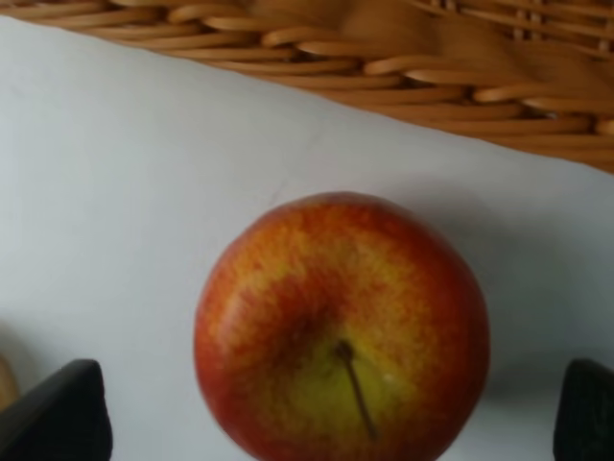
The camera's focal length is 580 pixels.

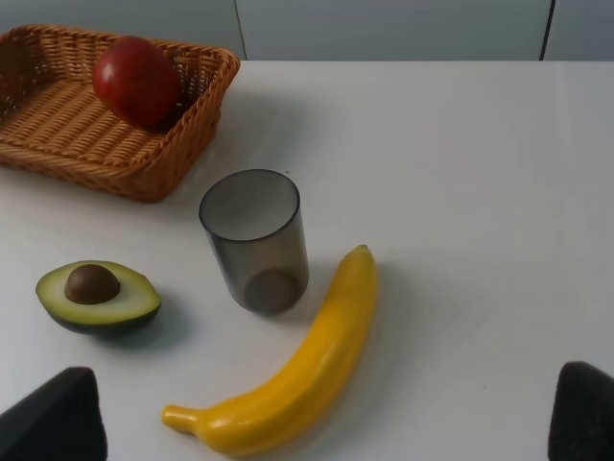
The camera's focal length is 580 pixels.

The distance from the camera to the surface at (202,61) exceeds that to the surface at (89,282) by eighteen centimetres.
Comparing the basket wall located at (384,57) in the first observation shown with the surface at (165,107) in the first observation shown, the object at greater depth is the surface at (165,107) in the first observation shown.
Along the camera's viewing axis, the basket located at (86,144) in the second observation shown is fifty-eight centimetres out.
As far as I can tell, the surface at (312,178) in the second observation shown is fifty-three centimetres from the camera.
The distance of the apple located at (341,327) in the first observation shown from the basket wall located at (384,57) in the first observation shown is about seven centimetres.
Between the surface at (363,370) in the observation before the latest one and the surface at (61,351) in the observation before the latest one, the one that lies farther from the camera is the surface at (61,351) in the observation before the latest one.
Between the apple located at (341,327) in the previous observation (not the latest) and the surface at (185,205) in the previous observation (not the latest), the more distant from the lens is the surface at (185,205) in the previous observation (not the latest).
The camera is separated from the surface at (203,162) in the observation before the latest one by twenty-one centimetres.
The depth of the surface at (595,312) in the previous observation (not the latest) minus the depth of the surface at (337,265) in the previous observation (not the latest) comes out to six centimetres.
